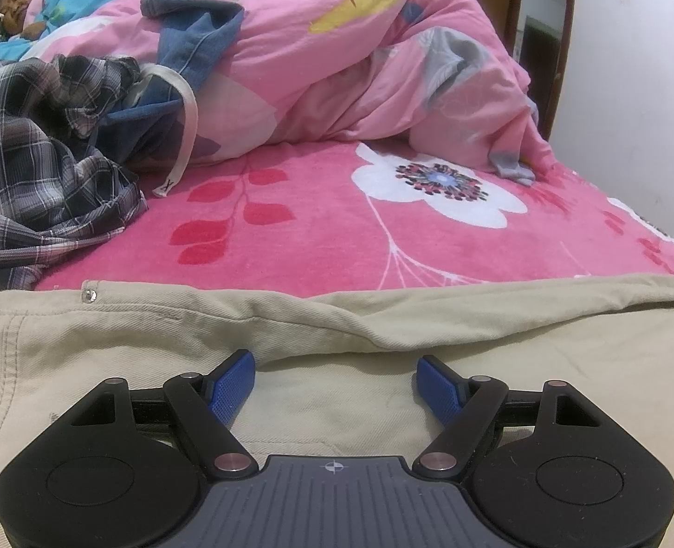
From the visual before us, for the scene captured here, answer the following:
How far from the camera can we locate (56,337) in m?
0.11

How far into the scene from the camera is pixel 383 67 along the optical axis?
1.624ft

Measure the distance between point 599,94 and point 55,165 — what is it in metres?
2.14

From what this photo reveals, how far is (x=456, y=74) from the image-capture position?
44.1 cm

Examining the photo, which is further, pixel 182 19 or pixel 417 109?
pixel 417 109

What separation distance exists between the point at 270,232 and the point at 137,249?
11.1 centimetres

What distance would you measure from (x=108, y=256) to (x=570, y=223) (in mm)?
536

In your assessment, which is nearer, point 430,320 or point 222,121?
point 430,320

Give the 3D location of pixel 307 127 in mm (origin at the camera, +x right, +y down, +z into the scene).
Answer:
(-44, -217, 481)

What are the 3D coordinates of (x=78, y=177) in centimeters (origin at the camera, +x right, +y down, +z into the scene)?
(-20.8, -7.9, 21.5)

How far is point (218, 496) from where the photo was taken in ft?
0.17

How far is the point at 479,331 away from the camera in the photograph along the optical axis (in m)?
0.17

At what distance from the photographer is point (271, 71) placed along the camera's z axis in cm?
33.6

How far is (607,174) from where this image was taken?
1.32 meters

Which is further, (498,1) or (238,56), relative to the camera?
(498,1)

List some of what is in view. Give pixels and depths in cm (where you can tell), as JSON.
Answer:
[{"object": "beige cotton twill trousers", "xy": [101, 336]}, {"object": "bunched pink floral quilt", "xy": [380, 67], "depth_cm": 49.5}, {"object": "blue denim garment", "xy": [185, 52], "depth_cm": 26.5}, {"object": "crumpled grey-and-white plaid shirt", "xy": [32, 159]}]

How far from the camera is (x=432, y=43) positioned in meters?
0.44
